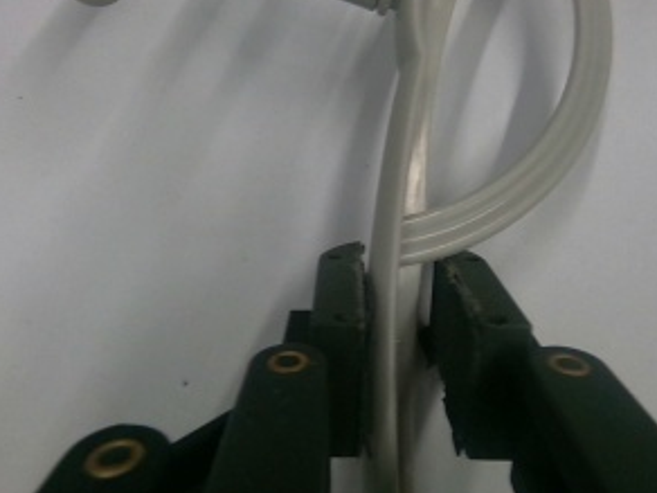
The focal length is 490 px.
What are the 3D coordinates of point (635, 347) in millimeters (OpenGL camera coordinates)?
(70, -23, -107)

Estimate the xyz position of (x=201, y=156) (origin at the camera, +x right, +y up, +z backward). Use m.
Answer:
(-0.034, 0.024, -0.133)

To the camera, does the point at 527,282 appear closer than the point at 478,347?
No

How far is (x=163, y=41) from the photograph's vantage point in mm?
148

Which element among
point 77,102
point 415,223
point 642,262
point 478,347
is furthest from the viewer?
point 77,102

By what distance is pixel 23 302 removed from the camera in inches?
4.83

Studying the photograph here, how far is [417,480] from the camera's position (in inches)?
3.39

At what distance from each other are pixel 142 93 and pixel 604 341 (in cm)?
13.7

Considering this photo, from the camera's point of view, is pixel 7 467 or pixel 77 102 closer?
pixel 7 467

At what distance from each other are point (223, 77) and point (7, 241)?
0.07 meters

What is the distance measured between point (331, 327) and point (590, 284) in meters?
0.07

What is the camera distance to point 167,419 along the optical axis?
11.0cm

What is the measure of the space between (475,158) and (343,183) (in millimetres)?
35

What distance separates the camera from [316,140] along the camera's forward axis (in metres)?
0.13

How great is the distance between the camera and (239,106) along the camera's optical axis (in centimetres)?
13.8

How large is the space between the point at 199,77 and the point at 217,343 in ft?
0.25

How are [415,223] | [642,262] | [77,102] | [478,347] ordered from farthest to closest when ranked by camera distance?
[77,102]
[642,262]
[415,223]
[478,347]

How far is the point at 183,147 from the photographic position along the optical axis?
0.13 metres

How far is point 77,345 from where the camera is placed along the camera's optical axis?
118 millimetres

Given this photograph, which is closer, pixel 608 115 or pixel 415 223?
pixel 415 223

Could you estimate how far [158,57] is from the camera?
0.479ft

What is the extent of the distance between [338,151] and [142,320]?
2.54 inches

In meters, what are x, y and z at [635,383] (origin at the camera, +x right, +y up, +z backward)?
(0.069, -0.031, -0.105)
